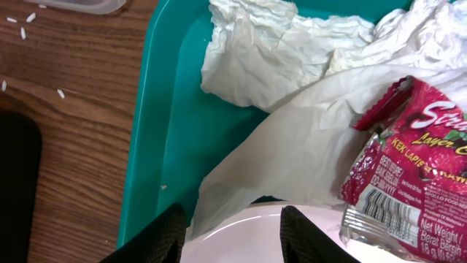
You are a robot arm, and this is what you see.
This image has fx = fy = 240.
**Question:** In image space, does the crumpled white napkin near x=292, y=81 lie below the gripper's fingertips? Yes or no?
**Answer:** No.

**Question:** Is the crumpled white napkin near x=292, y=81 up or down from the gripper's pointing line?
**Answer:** Up.

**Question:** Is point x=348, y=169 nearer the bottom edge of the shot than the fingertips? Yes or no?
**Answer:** No.

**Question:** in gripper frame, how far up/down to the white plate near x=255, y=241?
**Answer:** Down by 4.0 cm.

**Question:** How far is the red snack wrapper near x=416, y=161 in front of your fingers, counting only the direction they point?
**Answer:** 1.7 cm.

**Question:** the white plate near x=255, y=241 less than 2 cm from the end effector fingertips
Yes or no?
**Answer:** No.

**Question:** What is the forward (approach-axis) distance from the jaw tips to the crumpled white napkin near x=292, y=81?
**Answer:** 4.3 cm.

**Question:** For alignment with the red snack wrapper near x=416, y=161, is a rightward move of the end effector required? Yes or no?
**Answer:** Yes.

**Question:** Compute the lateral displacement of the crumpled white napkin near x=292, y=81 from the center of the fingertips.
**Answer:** Right by 2.9 cm.

